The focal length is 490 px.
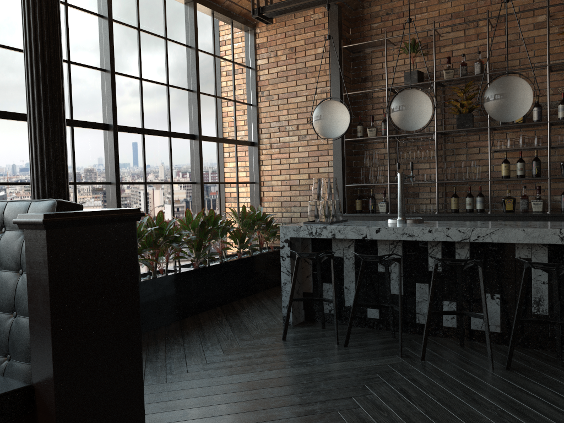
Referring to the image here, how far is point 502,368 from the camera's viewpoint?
3.20 meters

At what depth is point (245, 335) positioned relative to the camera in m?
4.14

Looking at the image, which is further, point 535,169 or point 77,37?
point 535,169

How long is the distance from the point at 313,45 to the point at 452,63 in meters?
1.72

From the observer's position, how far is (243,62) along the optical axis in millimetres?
6595

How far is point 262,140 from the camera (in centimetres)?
672

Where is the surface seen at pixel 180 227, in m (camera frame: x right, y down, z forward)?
(-0.98, 0.15, 4.75)

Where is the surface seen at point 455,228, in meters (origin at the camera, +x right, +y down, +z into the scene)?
(1.27, 0.13, 3.58)

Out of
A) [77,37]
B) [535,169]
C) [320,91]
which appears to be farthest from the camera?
[320,91]

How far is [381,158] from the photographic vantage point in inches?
243

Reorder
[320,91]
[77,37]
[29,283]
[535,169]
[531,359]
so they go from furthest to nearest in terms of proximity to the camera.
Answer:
[320,91] → [535,169] → [77,37] → [531,359] → [29,283]

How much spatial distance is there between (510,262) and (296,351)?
171cm

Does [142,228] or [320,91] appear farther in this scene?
[320,91]

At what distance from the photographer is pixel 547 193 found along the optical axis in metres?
5.32

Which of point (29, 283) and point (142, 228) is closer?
point (29, 283)

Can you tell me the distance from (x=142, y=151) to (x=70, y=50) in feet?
3.82

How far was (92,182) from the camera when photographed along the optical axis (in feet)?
14.9

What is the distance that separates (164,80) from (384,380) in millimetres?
3878

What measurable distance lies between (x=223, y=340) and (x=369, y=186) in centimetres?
319

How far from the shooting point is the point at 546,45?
5261mm

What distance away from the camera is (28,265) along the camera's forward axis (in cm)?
186

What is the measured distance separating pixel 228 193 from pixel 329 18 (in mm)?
2532

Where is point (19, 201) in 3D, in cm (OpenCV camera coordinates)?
(-115, -4, 213)
